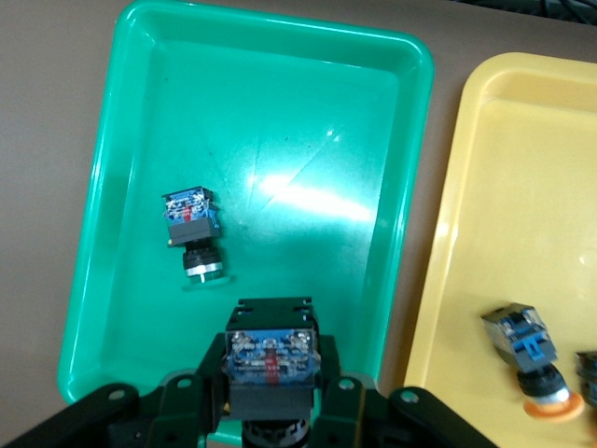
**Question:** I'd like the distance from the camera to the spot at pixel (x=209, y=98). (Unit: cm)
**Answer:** 30.4 cm

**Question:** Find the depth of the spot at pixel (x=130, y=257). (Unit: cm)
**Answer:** 30.9 cm

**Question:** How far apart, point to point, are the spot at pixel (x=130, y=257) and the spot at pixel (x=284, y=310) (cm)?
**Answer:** 20.9 cm

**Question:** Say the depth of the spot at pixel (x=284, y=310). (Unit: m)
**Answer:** 0.154 m

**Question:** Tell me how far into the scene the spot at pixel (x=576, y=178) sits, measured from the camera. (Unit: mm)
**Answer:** 287 mm

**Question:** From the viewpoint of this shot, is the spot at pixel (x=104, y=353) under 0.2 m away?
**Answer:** No

